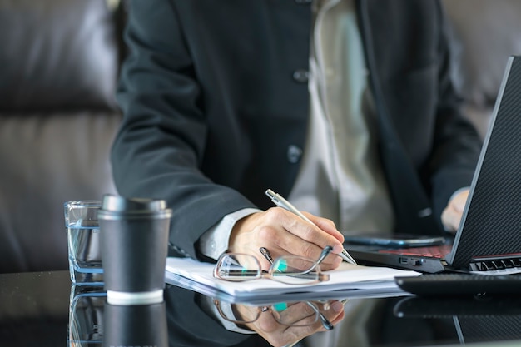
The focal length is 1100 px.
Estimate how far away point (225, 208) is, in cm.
140.3
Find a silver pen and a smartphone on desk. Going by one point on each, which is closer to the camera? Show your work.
Silver pen: at (300, 214), depth ~ 128.6 cm
Smartphone on desk: at (395, 240), depth ~ 146.0 cm
Compare the depths: 128.6 < 146.0
Answer: silver pen
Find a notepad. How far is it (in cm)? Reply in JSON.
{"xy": [282, 292], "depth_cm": 115.1}
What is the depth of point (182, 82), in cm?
177.7
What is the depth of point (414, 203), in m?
1.910
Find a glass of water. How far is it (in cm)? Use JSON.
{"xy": [84, 242], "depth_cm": 125.1}
